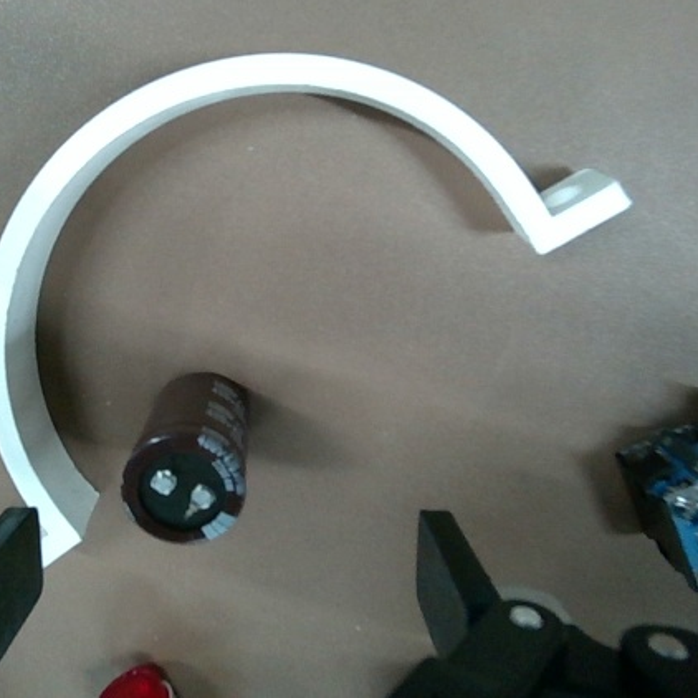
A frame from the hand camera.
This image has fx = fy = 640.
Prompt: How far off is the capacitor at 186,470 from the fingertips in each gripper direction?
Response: 0.4 inches left, 1.0 inches up and 0.5 inches back.

